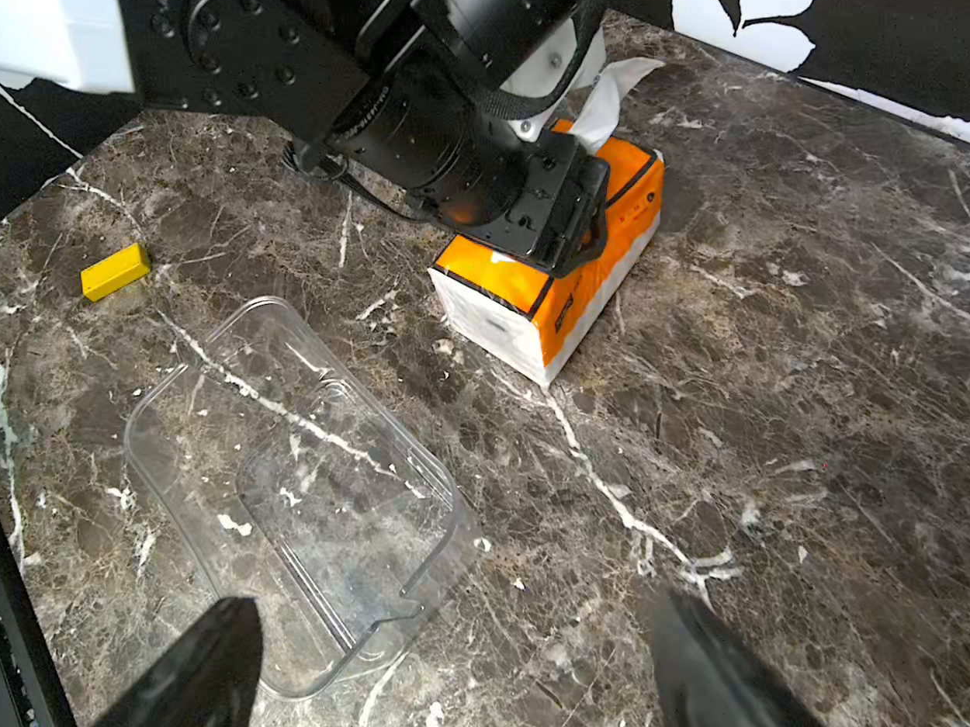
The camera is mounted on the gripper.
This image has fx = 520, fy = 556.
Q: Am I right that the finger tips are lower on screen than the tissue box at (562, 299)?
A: Yes.
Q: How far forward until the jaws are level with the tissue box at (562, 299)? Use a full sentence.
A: For the fingertips to be even with the tissue box, the arm must advance 24.1 centimeters.
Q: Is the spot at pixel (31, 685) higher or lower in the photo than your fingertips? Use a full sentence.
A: The spot at pixel (31, 685) is lower in the photo.
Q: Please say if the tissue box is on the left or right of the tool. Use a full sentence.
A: The lateral correction needed for the tissue box is to the right.
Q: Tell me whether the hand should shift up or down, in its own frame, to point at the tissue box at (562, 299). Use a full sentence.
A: To aim directly at the tissue box at (562, 299), the end effector must shift, in its own frame, down.
